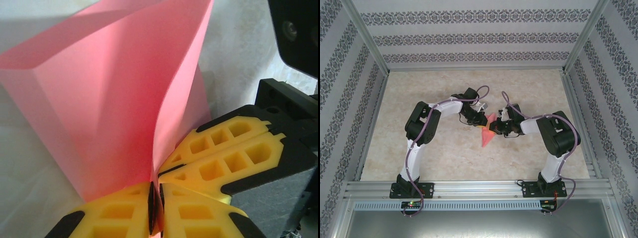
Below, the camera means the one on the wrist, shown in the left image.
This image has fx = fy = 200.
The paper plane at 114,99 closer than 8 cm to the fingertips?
Yes
